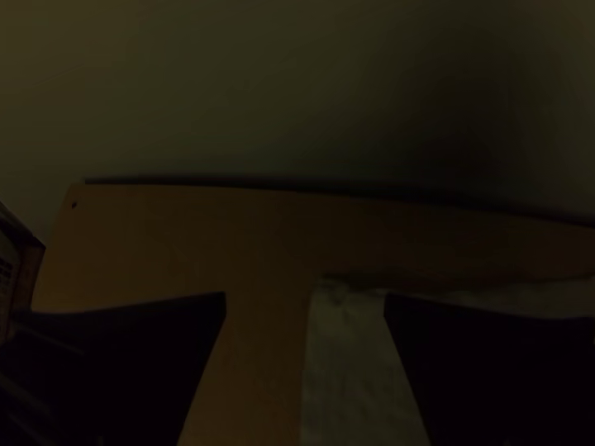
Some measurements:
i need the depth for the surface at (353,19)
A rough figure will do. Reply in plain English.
About 14 centimeters from the camera.

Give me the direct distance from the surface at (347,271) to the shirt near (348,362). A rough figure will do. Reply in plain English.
Somewhere around 7 centimeters.

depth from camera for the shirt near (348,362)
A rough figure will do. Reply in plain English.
Estimated at 18 centimeters.

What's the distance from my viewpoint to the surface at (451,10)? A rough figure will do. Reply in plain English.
12 centimeters from the camera.

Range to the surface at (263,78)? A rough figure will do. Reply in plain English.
Somewhere near 18 centimeters.

